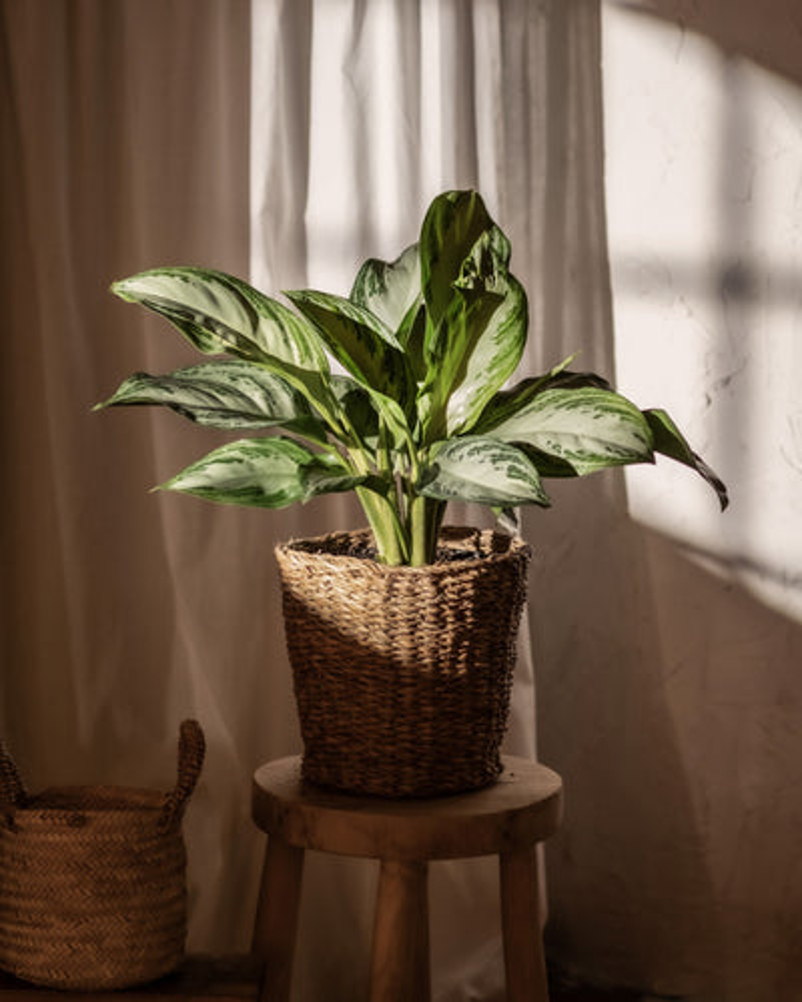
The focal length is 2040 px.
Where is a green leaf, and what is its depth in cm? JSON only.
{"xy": [468, 317], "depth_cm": 179.3}
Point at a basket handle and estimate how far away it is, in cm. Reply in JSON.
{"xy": [185, 772], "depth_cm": 189.0}
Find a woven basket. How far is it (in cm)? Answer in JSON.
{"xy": [404, 660], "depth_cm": 182.0}
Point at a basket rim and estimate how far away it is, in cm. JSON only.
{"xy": [442, 568], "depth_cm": 181.4}
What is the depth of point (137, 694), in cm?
218.7
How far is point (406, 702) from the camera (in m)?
1.827
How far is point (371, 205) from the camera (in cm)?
223.4
